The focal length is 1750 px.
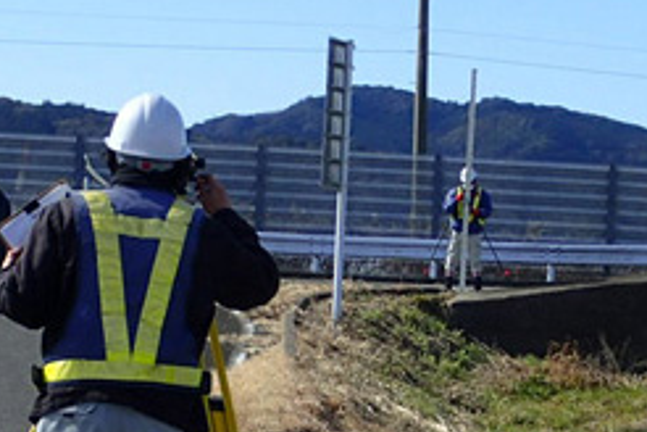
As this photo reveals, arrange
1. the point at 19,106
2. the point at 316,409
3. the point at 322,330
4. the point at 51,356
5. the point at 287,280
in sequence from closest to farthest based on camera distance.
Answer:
the point at 51,356, the point at 316,409, the point at 322,330, the point at 287,280, the point at 19,106

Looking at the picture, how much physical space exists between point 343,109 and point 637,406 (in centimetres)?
394

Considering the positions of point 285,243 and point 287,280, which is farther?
point 285,243

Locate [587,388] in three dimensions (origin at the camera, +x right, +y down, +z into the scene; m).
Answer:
(2.63, 1.71, 17.25)

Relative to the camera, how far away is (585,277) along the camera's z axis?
31.8 meters

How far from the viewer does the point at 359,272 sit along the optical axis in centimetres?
2932

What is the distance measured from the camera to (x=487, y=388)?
16961mm

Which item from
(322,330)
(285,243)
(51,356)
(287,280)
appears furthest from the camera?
(285,243)

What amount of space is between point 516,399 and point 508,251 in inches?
572

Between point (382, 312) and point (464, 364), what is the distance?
3.38 feet

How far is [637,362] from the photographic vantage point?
18.5 meters

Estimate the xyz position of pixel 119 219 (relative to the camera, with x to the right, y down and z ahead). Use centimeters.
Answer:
(-60, 1, 521)

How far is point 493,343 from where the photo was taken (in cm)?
1846

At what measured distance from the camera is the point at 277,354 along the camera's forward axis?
14873mm

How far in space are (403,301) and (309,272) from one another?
9.30 m

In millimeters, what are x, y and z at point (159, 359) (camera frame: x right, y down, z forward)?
(-484, 422, 5154)

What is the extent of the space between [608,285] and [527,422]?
3.43m

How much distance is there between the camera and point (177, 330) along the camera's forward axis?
520cm

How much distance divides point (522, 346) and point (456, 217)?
5.53m

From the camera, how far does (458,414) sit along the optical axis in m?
15.5

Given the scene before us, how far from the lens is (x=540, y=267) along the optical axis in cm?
3281

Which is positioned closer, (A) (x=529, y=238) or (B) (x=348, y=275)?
(B) (x=348, y=275)

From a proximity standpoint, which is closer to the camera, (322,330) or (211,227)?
(211,227)
